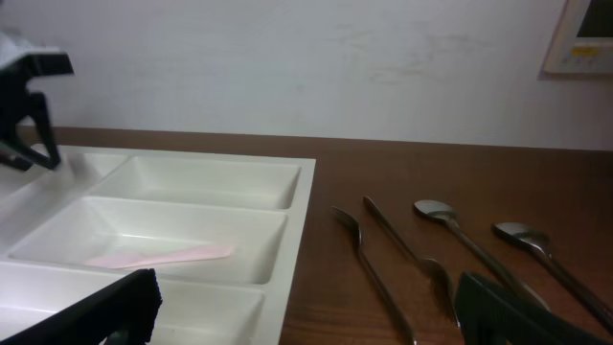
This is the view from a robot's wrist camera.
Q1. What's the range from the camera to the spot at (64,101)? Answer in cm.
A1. 64.7

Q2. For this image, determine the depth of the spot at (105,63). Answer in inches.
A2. 23.5

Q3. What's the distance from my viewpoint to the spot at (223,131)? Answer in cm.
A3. 63.8

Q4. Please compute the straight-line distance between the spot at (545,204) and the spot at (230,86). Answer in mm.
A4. 541

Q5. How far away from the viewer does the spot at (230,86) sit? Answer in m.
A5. 0.589

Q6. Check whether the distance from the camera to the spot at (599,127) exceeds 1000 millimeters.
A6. Nope

